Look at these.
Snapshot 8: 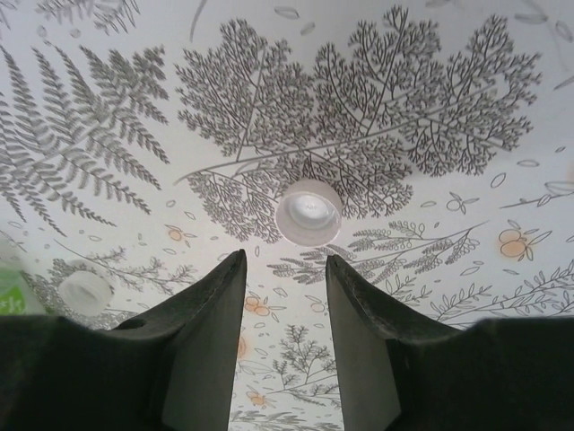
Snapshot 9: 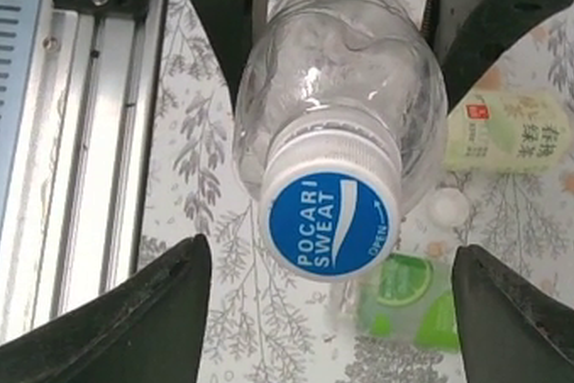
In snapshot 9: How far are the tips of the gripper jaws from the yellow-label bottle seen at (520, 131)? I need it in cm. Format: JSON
{"estimate_cm": 36.8}
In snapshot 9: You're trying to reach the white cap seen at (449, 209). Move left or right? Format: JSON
{"estimate": "right"}
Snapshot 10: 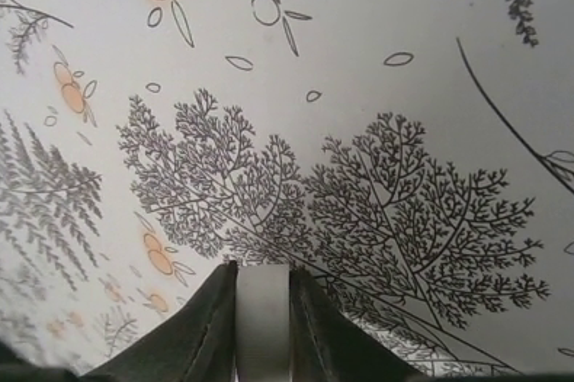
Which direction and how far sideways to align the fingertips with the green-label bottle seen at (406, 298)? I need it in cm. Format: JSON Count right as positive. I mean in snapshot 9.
{"right_cm": 4.6}
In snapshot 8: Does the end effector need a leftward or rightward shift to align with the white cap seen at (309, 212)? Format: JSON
{"estimate": "right"}
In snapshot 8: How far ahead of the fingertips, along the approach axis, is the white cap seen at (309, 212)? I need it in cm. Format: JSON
{"estimate_cm": 3.2}
